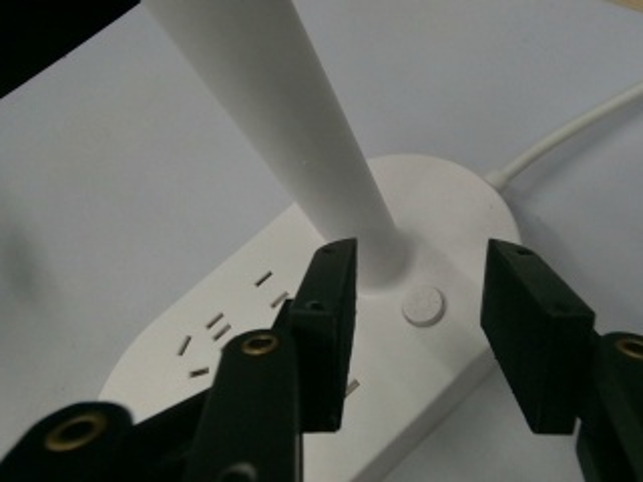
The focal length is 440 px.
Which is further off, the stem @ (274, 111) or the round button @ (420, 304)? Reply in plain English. From the camera's viewpoint, the farther of the stem @ (274, 111) and the round button @ (420, 304) is the round button.
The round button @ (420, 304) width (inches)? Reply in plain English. Width-wise, the round button @ (420, 304) comes in at 0.5 inches.
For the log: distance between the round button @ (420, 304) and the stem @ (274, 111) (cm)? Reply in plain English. A string stretched from the round button @ (420, 304) to the stem @ (274, 111) would measure 8.2 centimeters.
